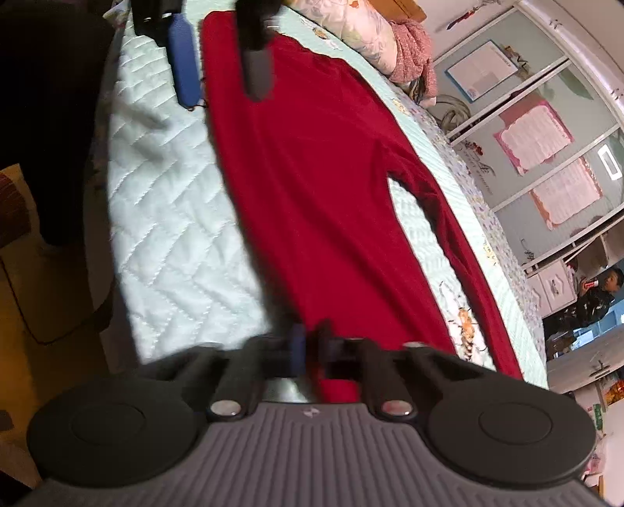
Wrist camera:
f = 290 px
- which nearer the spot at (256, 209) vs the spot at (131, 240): the spot at (131, 240)
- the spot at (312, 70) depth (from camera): 36.2 cm
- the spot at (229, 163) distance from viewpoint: 17.1 cm
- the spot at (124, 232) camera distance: 11.1 cm
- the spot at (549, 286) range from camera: 174.2 cm
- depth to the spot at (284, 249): 16.7 cm
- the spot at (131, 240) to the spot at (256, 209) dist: 7.8 cm
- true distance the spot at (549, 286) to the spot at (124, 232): 256.7 cm
